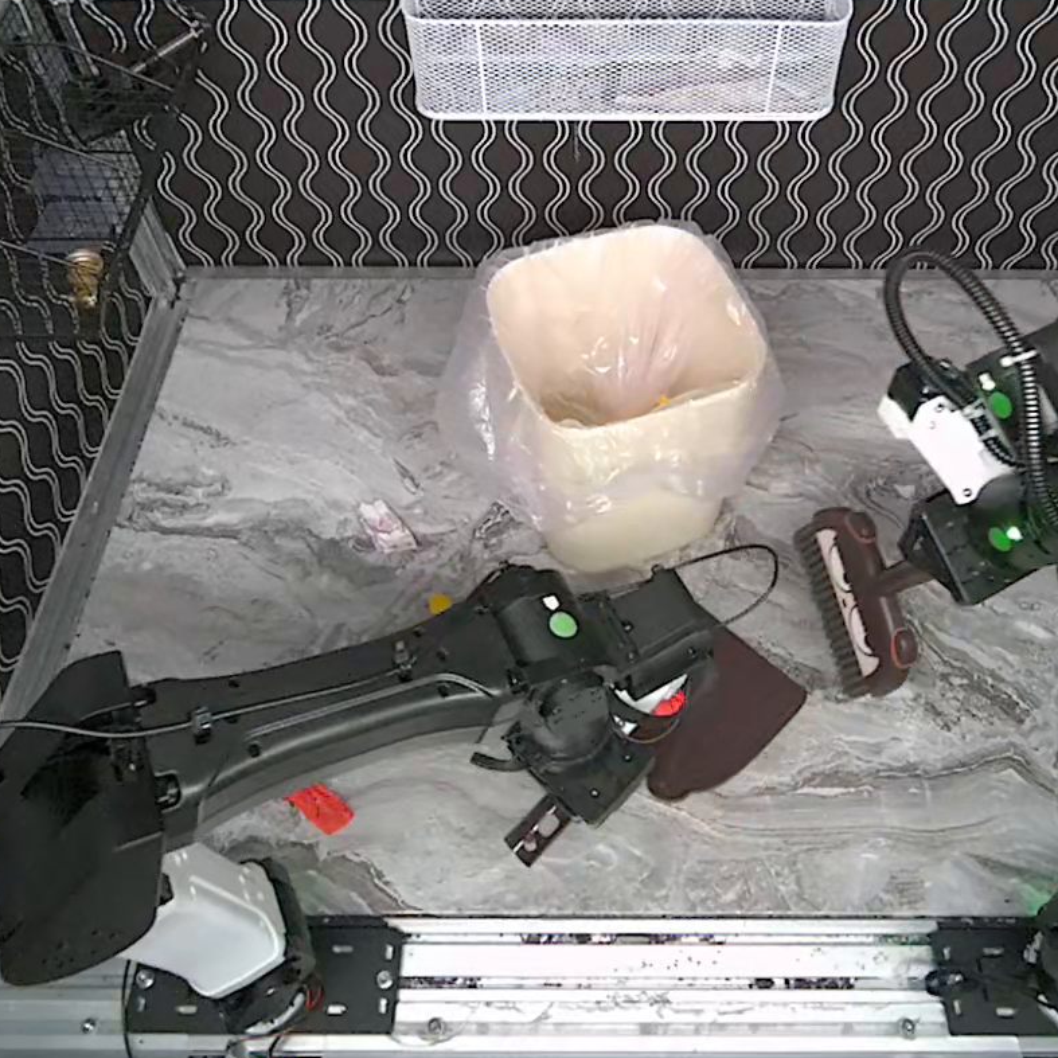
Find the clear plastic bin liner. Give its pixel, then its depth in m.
(619, 385), 0.961 m
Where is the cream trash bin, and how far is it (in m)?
(633, 356), 0.950 m
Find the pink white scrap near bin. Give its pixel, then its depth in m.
(387, 530), 0.997 m
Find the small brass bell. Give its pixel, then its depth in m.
(86, 266), 0.829 m
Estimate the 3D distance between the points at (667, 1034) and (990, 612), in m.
0.466
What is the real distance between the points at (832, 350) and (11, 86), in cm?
89.4
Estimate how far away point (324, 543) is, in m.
1.007
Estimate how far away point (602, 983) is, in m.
0.769
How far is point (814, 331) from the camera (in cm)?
116.8
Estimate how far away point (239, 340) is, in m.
1.165
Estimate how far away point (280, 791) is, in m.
0.468
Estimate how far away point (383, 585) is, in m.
0.972
